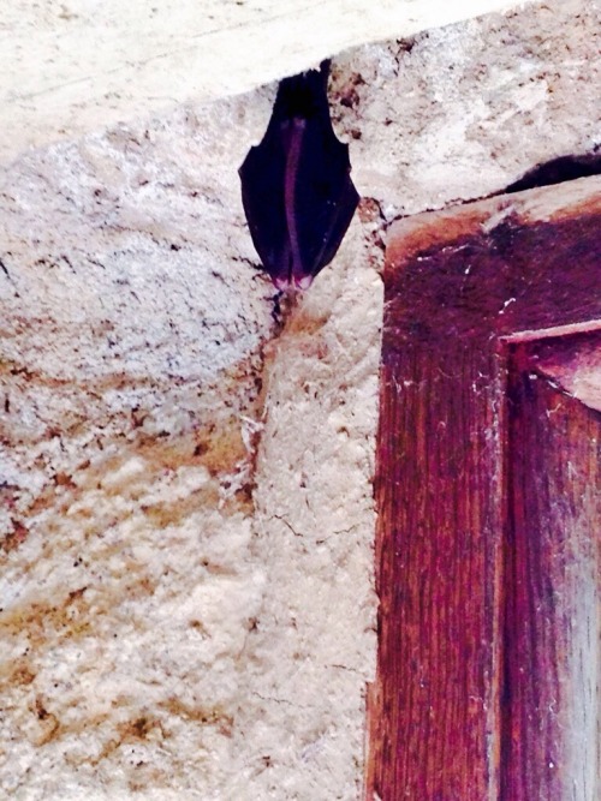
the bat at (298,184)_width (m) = 0.045
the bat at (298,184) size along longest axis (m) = 0.087
